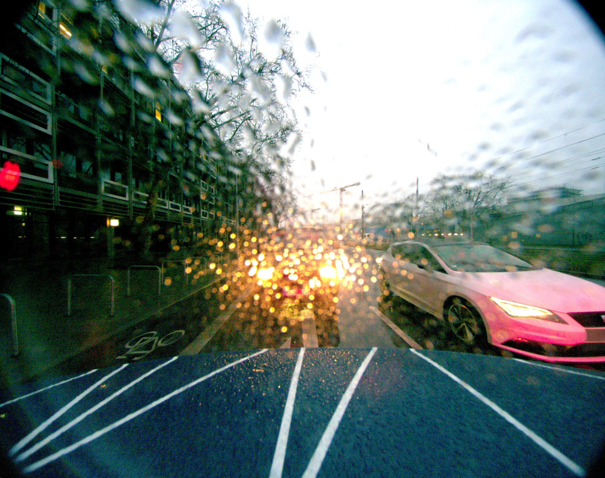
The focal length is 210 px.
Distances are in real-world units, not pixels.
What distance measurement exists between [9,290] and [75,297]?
288 centimetres

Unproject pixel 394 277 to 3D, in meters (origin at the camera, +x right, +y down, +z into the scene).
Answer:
(2.08, 0.82, 4.88)

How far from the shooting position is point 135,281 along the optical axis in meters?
8.64

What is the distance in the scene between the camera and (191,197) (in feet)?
85.2

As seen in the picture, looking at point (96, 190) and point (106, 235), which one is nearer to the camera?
point (96, 190)

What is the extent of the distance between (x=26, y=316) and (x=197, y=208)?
2829cm

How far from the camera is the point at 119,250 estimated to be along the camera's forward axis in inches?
811

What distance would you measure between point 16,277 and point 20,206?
3428 millimetres

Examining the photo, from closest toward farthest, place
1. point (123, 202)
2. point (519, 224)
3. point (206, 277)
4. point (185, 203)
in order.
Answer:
point (206, 277) → point (123, 202) → point (185, 203) → point (519, 224)

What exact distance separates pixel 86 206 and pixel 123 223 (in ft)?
30.9

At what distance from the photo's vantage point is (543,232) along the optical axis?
1434 inches

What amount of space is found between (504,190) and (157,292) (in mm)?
82840

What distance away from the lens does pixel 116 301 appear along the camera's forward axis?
5838 mm

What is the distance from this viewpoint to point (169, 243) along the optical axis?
23257 mm

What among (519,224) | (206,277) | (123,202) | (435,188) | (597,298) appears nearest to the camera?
(597,298)

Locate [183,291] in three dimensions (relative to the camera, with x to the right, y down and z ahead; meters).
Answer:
(-4.01, 1.67, 7.10)

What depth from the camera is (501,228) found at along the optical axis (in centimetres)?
4418

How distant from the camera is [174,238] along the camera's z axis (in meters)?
23.8

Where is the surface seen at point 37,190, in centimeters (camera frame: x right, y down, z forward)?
(-1299, -250, 1037)

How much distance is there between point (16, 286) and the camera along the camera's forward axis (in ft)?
24.2

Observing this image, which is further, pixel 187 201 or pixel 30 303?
pixel 187 201

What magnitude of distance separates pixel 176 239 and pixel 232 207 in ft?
73.6

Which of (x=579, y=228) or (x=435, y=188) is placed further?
(x=435, y=188)
